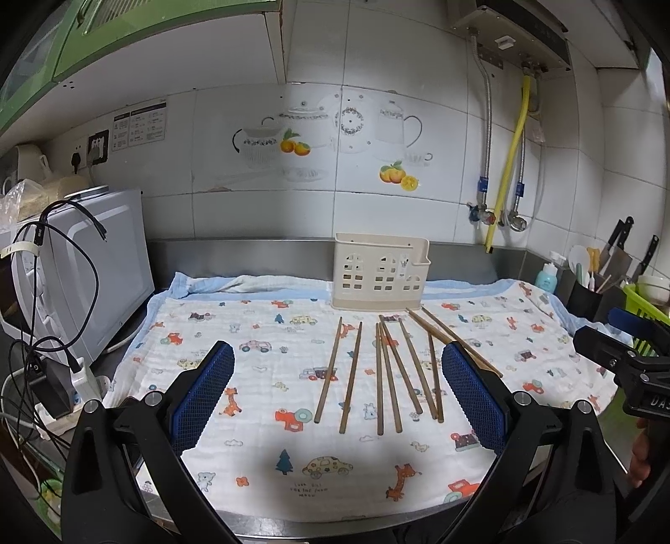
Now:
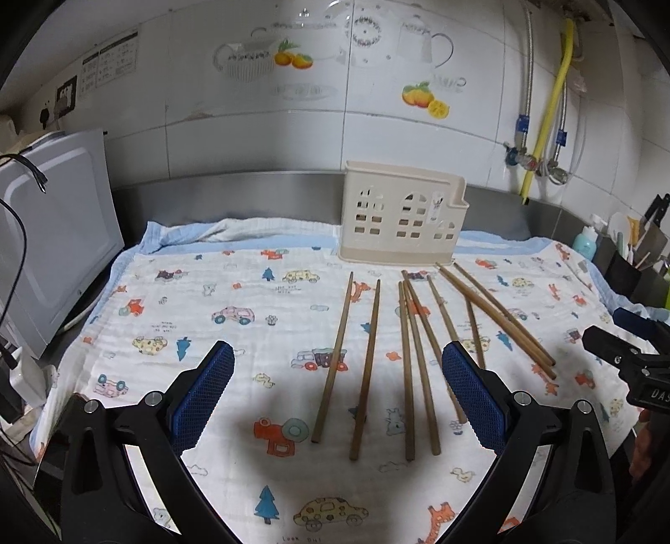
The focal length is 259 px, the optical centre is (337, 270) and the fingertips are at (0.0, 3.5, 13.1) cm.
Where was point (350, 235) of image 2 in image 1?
[339, 289]
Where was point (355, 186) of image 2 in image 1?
[342, 254]
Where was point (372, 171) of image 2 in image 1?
[354, 242]
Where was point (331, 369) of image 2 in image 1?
[326, 379]
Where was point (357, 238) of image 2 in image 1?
[345, 291]
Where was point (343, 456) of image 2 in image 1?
[335, 431]
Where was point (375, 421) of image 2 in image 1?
[356, 410]
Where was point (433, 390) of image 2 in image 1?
[397, 393]
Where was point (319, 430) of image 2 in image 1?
[319, 416]
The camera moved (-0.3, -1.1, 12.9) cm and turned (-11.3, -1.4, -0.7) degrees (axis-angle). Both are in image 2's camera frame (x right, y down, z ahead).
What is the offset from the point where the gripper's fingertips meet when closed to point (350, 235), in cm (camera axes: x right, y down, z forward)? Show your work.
In image 1: (339, 289)
Lens distortion: small
With the camera's turn undone = (339, 289) rotated by (11.3, 1.4, 0.7) degrees = (345, 238)
Parallax in x = 345 - 350 = -5 px, too small to triangulate
Depth by eye ~ 37.6 cm
Right of the camera = (x - centre x) * depth / focal length = (350 - 337) * 37.6 / 259 = 1.9 cm
Down from the camera = (y - centre y) * depth / focal length = (235 - 270) * 37.6 / 259 = -5.1 cm
Offset = (right, down, depth) - fingertips = (1.9, -5.1, 37.6) - (0.0, 3.5, 13.1) = (1.9, -8.6, 24.5) cm
Is that point where the fingertips would close? no
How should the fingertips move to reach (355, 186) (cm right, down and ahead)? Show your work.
In image 1: (342, 254)
Lens distortion: too large to triangulate
Depth by eye ~ 33.2 cm
Right of the camera ~ 2.4 cm
Down from the camera ~ -11.2 cm
Offset = (right, down, depth) - fingertips = (2.4, -11.2, 33.2) - (0.0, 3.5, 13.1) = (2.4, -14.7, 20.1) cm
Is that point where the fingertips would close? no
